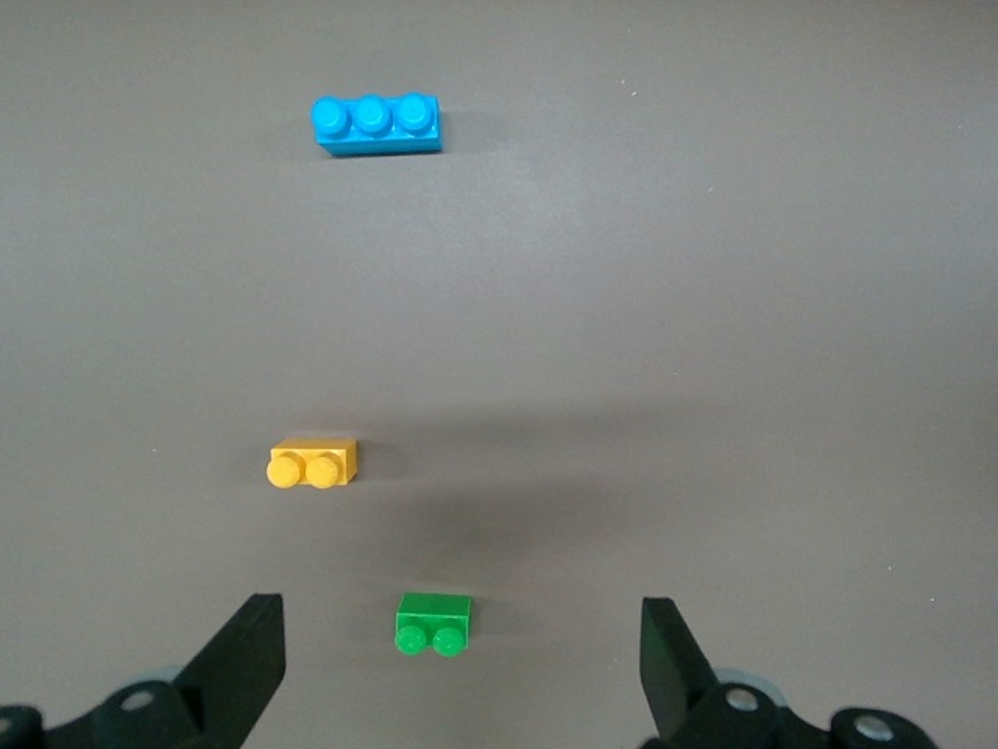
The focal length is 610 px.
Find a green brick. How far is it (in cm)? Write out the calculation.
Location: (432, 621)
Edge pixels: (395, 624), (470, 624)
Size in the image = 470 - 395 = 75 px
Real size ≈ 6.5 cm
Distance from the camera = focal length × real size / size in the image = 610 × 6.5 / 75 = 52.9 cm
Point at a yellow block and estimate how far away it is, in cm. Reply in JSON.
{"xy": [315, 462], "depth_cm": 47.9}
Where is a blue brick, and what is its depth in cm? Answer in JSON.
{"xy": [379, 122], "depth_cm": 44.7}
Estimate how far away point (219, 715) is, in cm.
11.5
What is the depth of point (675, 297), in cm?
52.0
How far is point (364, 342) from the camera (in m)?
0.524
